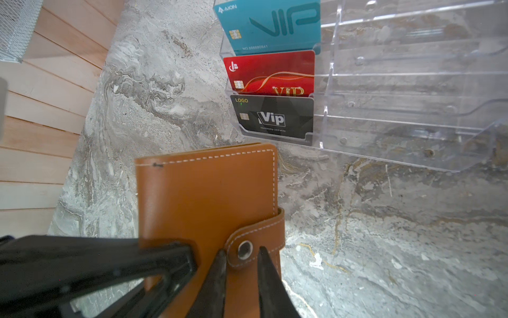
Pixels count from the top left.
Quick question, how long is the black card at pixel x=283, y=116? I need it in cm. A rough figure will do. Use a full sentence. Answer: End to end, the black card at pixel x=283, y=116 spans about 8 cm.
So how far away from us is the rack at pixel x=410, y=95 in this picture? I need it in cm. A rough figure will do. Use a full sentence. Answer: From where the picture was taken, the rack at pixel x=410, y=95 is about 16 cm away.
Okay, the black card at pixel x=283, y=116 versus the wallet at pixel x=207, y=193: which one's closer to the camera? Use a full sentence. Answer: Of the two, the black card at pixel x=283, y=116 and the wallet at pixel x=207, y=193, the one nearest the camera is the wallet.
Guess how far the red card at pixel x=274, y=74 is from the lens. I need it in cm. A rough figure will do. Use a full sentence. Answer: The estimated depth of the red card at pixel x=274, y=74 from the camera is 16 cm.
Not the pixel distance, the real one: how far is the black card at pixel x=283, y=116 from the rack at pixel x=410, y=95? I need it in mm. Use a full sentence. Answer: The direct distance between the black card at pixel x=283, y=116 and the rack at pixel x=410, y=95 works out to 112 mm.
